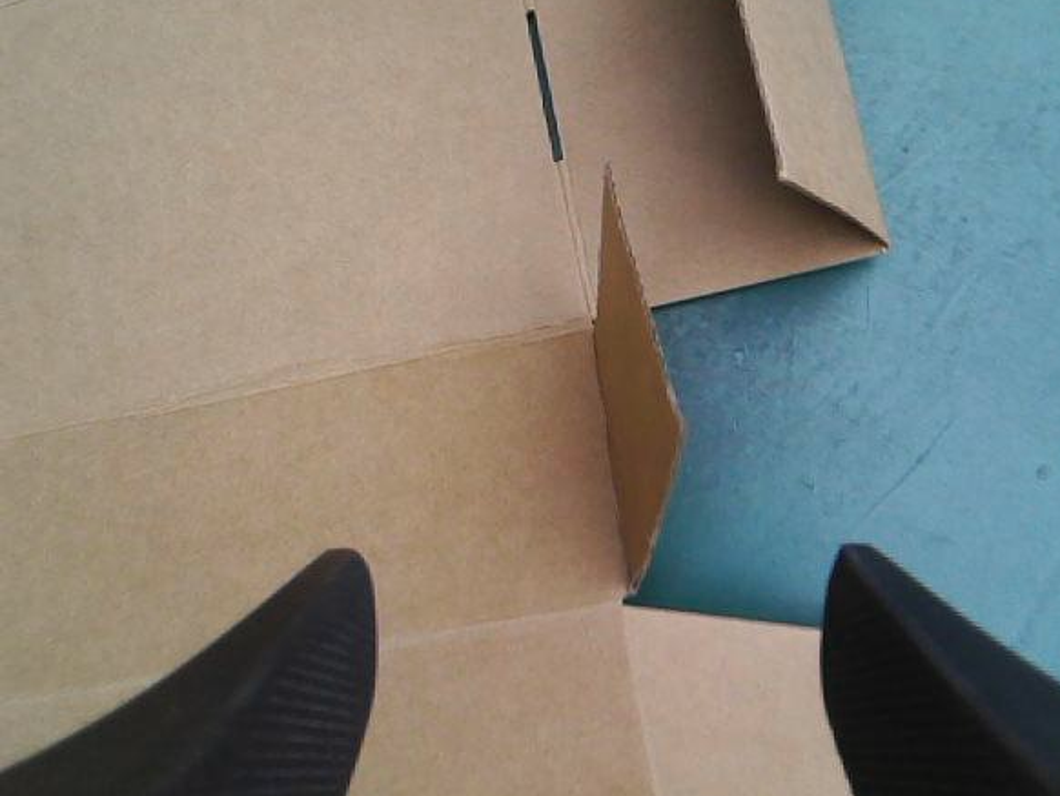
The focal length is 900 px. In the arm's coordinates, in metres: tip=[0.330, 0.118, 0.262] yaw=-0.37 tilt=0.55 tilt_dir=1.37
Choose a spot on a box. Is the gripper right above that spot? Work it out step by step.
Box: at (275, 217)
Spot straight below the gripper: (634, 568)
Gap right in the image ≈ -0.138 m
Gap up in the image ≈ 0.128 m
Image right, in the arm's axes = (cos(yaw), sin(yaw)) = (cos(-0.37), sin(-0.37)) = (0.932, -0.362)
Image up, in the arm's axes = (-sin(yaw), cos(yaw)) = (0.362, 0.932)
Move = gap right * image right + gap up * image up = -0.138 * (0.932, -0.362) + 0.128 * (0.362, 0.932) = (-0.082, 0.169) m
Goal = tip + move = (0.330, 0.118) + (-0.082, 0.169) = (0.248, 0.287) m
Distance to move = sqrt((-0.082)^2 + 0.169^2) = 0.188 m
Lined up (within 0.02 m)? 0.188 >= 0.02, so no
